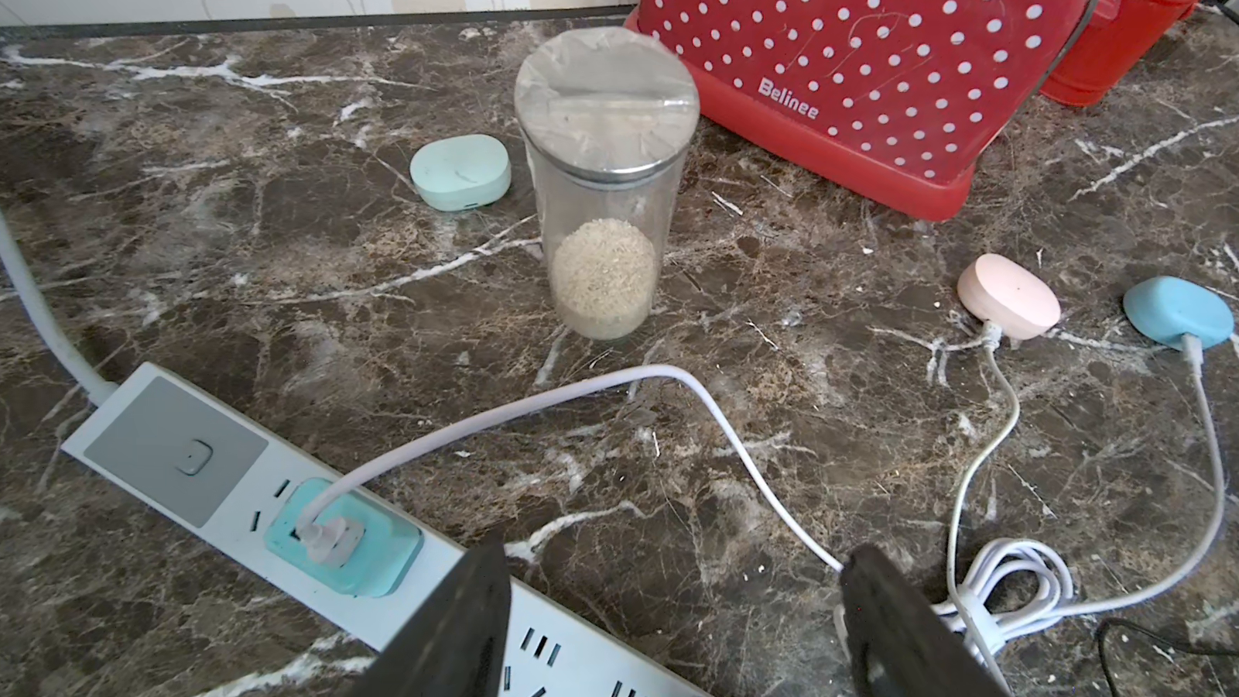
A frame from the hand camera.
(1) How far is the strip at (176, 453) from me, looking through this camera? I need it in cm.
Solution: Roughly 23.1 centimeters
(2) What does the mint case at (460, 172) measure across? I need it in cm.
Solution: Roughly 5.9 centimeters
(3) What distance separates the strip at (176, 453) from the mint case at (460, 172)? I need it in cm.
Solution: Roughly 18.7 centimeters
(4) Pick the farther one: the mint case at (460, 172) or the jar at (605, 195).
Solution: The mint case
